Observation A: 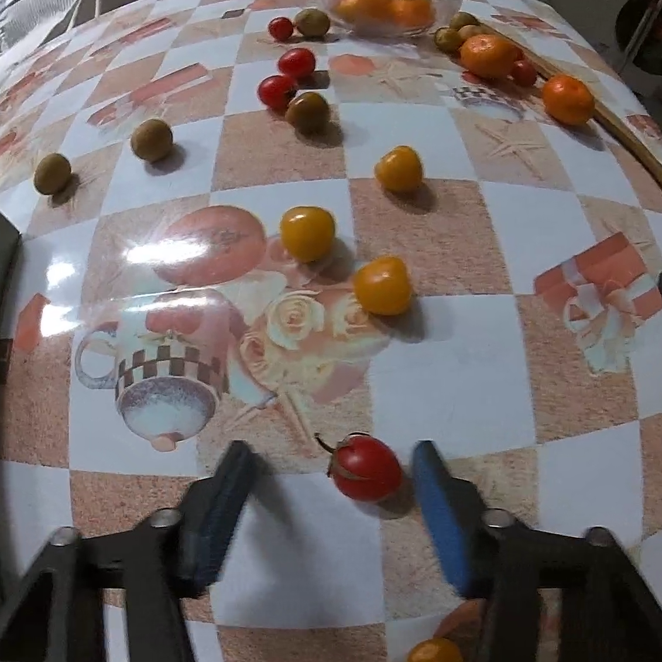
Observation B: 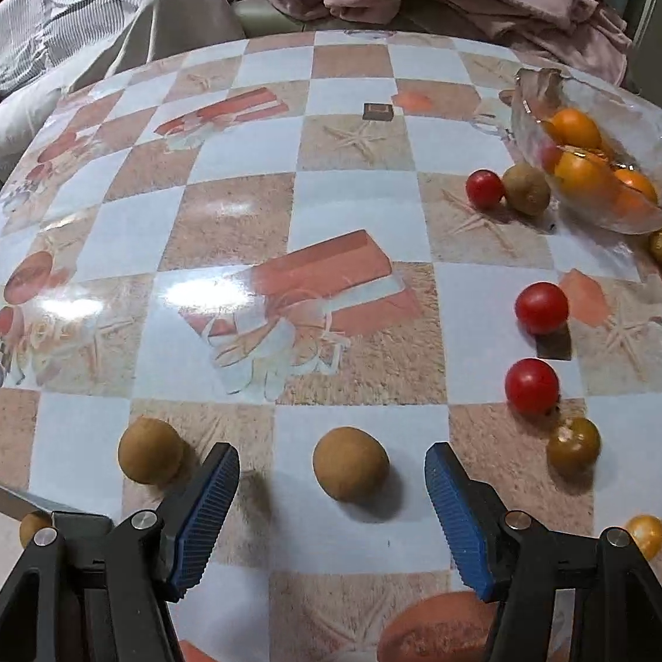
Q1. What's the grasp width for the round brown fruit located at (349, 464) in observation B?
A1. ~2.6 cm

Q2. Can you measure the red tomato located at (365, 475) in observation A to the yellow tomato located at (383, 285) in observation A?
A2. ~6.5 cm

